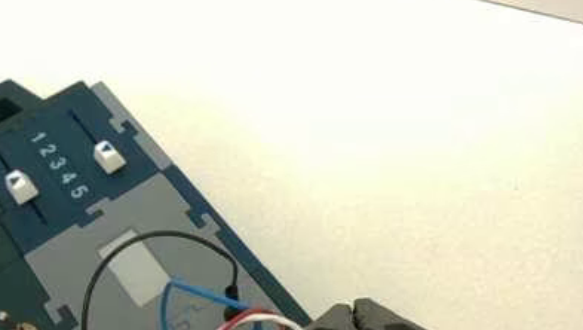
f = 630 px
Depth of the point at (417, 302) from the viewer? 44.6cm
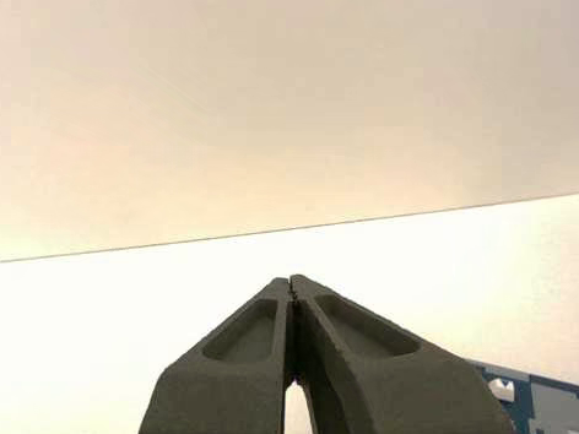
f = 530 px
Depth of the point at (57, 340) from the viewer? 57.6cm
